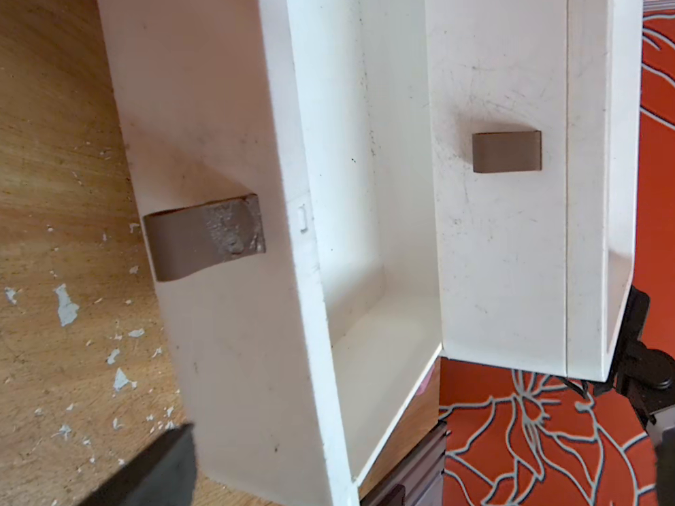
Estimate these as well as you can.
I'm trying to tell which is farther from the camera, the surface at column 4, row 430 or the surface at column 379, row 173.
the surface at column 379, row 173
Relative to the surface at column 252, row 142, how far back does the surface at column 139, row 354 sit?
roughly 13.4 cm
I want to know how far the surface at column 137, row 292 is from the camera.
roughly 29.1 cm
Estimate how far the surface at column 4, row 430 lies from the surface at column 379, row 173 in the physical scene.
roughly 21.7 cm
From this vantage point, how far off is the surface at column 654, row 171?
roughly 68.1 cm
